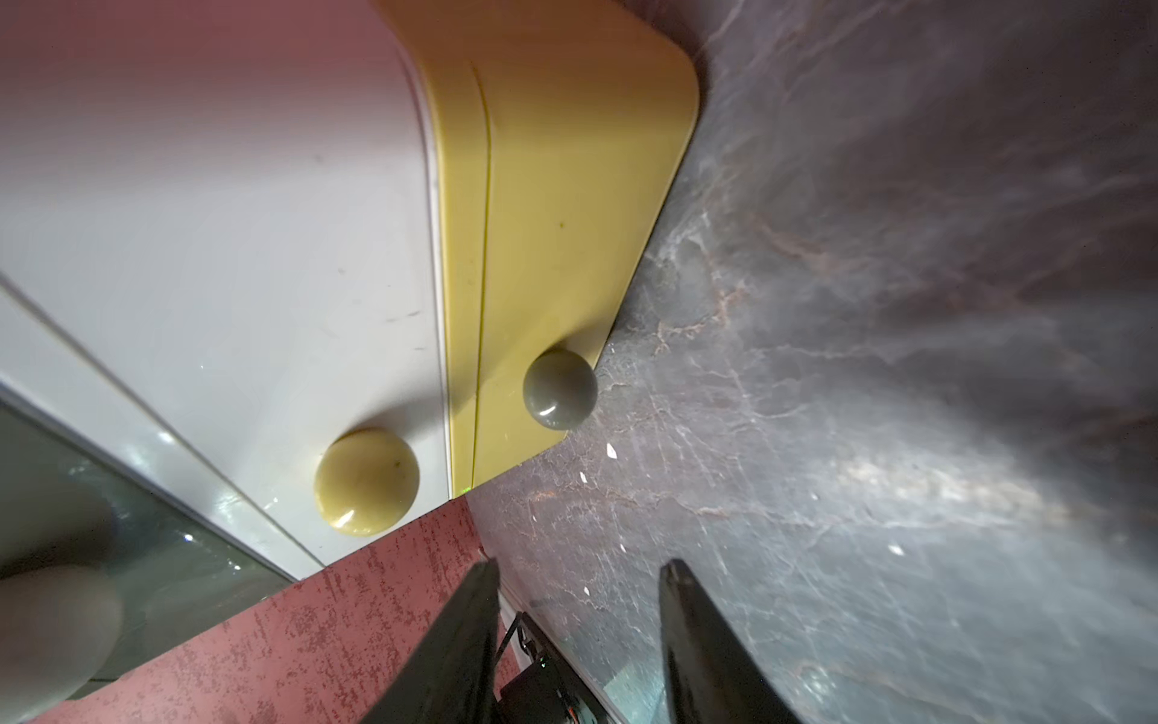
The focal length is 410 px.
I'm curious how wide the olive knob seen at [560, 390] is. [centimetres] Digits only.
2.7
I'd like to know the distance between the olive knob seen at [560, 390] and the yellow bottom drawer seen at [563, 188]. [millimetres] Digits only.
68
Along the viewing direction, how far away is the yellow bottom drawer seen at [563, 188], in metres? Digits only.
0.097
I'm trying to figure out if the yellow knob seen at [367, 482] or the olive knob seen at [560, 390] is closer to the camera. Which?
yellow knob
